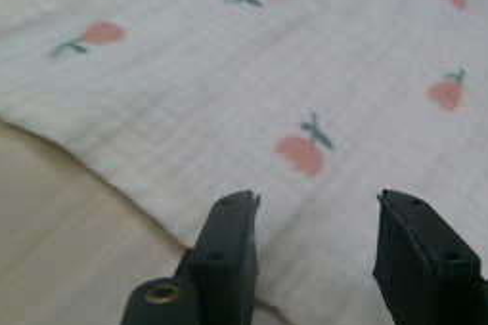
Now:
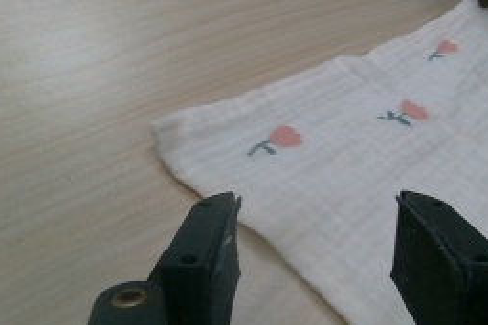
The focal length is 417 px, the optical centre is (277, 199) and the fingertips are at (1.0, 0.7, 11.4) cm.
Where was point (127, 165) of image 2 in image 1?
out of view
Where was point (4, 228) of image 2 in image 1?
out of view
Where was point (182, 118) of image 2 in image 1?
out of view
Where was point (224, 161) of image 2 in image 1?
[16, 66]
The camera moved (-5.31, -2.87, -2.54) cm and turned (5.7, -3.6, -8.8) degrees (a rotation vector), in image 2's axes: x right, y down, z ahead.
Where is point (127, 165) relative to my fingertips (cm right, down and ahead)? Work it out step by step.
In image 1: out of view, so can't triangulate
Estimated depth ≈ 17.1 cm
Right of the camera = (x − centre x) × depth / focal length = (127 − 277) × 17.1 / 417 = -6.2 cm
Down from the camera = (y − centre y) × depth / focal length = (165 − 199) × 17.1 / 417 = -1.4 cm
Offset = (right, down, depth) − fingertips = (-6.2, -1.4, 17.1) − (1.0, 0.7, 11.4) = (-7.2, -2.1, 5.7) cm
Between the fingers? no
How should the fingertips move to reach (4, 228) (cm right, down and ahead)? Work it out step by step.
In image 1: out of view, so can't triangulate
Estimated depth ≈ 14.4 cm
Right of the camera = (x − centre x) × depth / focal length = (4 − 277) × 14.4 / 417 = -9.4 cm
Down from the camera = (y − centre y) × depth / focal length = (228 − 199) × 14.4 / 417 = 1.0 cm
Offset = (right, down, depth) − fingertips = (-9.4, 1.0, 14.4) − (1.0, 0.7, 11.4) = (-10.4, 0.3, 3.0) cm
Between the fingers? no
